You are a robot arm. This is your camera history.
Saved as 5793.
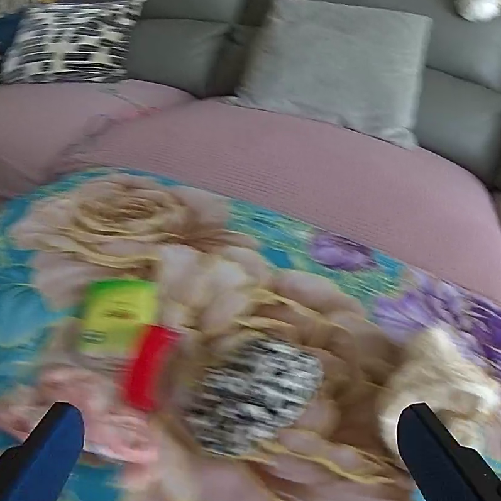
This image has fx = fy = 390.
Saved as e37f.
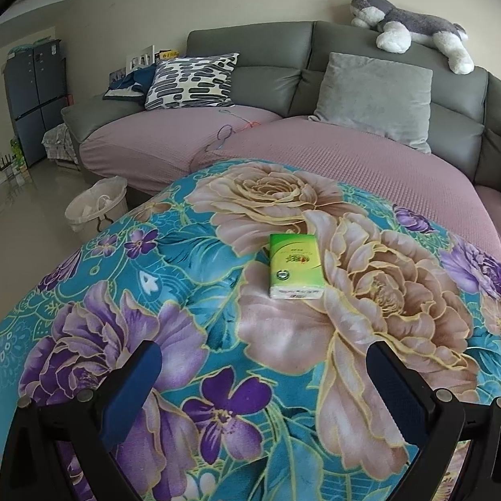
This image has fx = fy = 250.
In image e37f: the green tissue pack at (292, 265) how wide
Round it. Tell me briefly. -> For the green tissue pack at (292, 265), the width is 5 cm.
